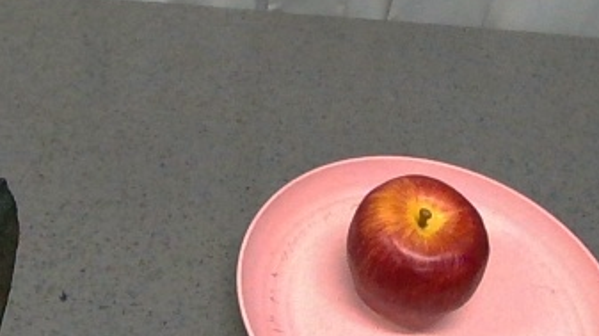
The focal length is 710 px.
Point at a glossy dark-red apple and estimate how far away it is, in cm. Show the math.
Position in the image: (416, 233)
Opposite edges: (383, 315), (448, 185)
Size in pixels = √((448 - 383)² + (315 - 185)²) = 145 px
Real size ≈ 8.3 cm
Depth = focal length × real size / size in pixels = 710 × 8.3 / 145 = 40.6 cm
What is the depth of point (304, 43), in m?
0.695
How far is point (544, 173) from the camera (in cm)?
55.0
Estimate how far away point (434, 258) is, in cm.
38.0
